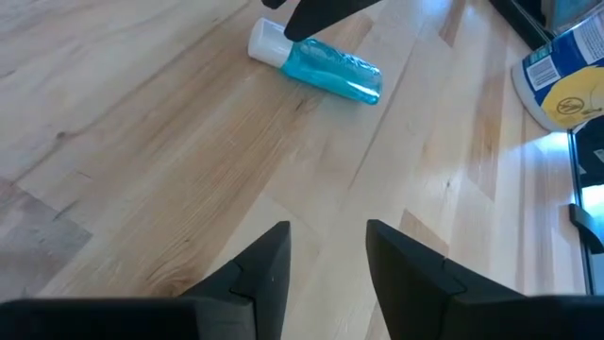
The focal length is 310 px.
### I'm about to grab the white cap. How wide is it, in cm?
2.3 cm

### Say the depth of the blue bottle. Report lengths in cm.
18.1 cm

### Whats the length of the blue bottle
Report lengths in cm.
8.9 cm

